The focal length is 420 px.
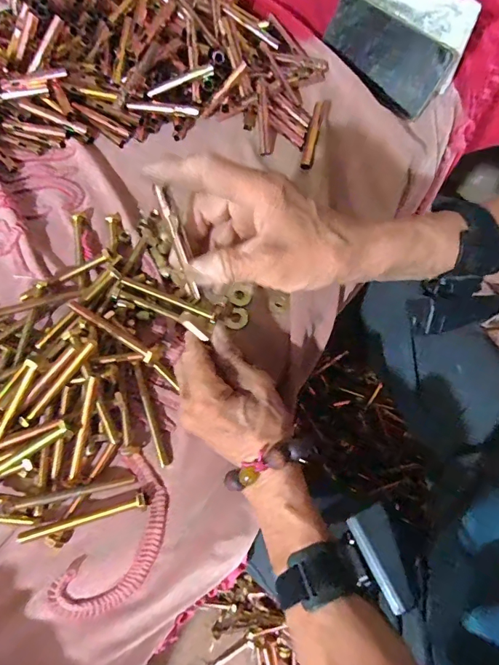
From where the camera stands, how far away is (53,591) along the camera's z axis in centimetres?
34.0

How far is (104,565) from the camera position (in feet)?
1.167

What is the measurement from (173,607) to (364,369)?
51.5cm

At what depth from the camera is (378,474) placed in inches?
26.29

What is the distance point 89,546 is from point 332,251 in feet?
1.040

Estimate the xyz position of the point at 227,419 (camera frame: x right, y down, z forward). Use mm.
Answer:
(-17, 68, 332)

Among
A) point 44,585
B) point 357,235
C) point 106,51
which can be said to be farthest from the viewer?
point 106,51

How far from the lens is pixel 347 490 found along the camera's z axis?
2.188 ft

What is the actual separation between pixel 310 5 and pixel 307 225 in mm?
514

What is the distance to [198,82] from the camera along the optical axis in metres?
0.481

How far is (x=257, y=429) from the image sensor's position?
1.108 feet

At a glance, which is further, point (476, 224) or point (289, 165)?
point (289, 165)

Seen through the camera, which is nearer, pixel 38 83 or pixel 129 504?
pixel 129 504

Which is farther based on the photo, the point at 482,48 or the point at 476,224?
the point at 482,48

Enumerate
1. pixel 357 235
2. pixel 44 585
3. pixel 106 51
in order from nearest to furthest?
pixel 357 235 < pixel 44 585 < pixel 106 51

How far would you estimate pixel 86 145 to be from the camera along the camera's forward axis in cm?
50.3

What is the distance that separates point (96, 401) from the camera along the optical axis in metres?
0.360

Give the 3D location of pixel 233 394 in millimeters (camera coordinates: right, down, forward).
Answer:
(-13, 50, 337)

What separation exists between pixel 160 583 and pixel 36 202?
1.384ft

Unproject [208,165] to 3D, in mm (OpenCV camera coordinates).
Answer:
(-26, -105, 265)

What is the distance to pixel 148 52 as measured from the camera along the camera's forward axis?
1.555ft

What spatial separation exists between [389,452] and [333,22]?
61.5 cm

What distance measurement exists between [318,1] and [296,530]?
2.223 ft
